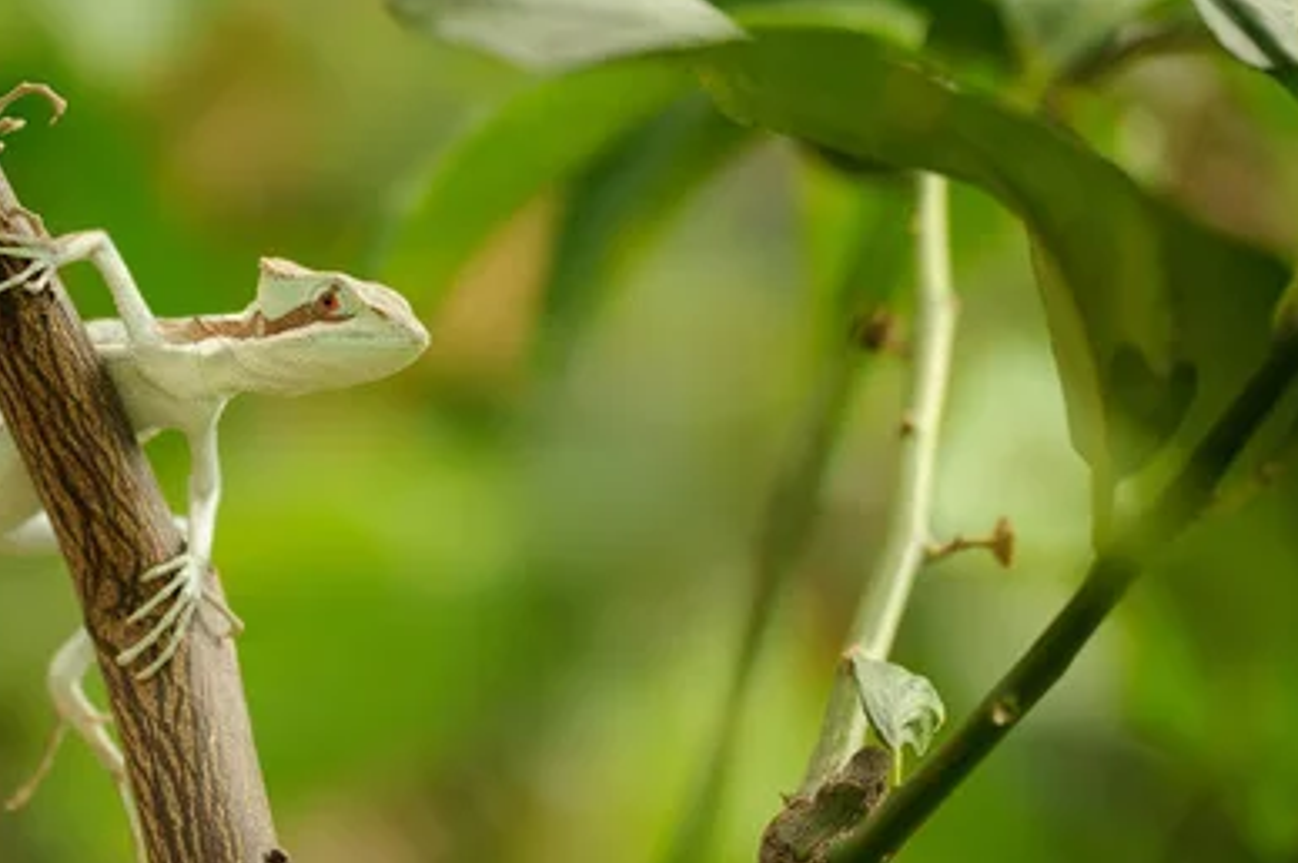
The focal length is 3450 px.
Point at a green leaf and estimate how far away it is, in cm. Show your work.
Pixel: (1068, 212)
Edge pixels: (761, 38), (1236, 386)
Apparent span = √((1236 − 761)² + (386 − 38)²) = 589 px
Actual span ≈ 10.6 cm
Distance from the camera = focal length × actual span ÷ apparent span = 3450 × 10.6 ÷ 589 = 62.1 cm
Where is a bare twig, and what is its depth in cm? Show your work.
Pixel: (908, 483)
Edge pixels: (807, 791), (941, 182)
Apparent span = √((941 − 807)² + (791 − 182)²) = 624 px
Actual span ≈ 12.7 cm
Distance from the camera = focal length × actual span ÷ apparent span = 3450 × 12.7 ÷ 624 = 70.2 cm
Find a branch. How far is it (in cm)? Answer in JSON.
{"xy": [1102, 580], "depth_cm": 59.3}
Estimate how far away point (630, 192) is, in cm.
89.6
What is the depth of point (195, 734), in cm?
60.4
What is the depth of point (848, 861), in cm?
59.3
